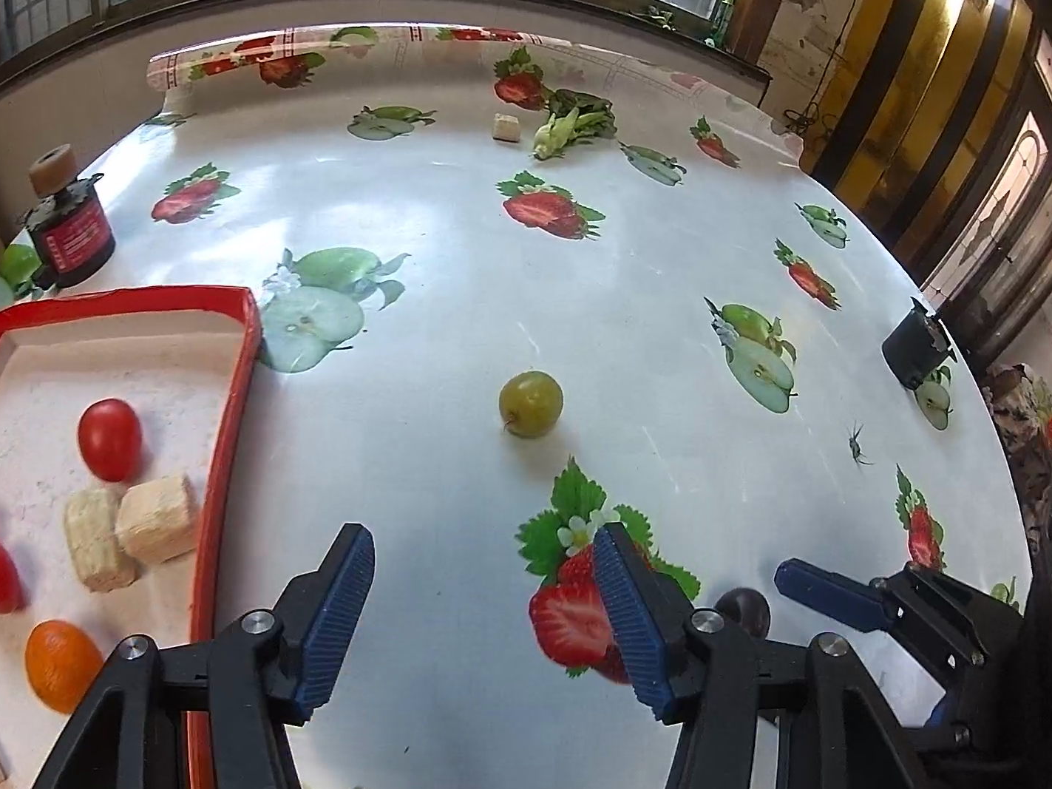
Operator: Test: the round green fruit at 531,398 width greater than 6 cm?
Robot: no
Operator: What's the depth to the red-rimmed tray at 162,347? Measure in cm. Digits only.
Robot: 18.7
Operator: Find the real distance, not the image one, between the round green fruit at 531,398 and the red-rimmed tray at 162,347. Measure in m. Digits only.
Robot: 0.183
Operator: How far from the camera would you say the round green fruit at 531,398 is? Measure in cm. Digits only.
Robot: 17.9
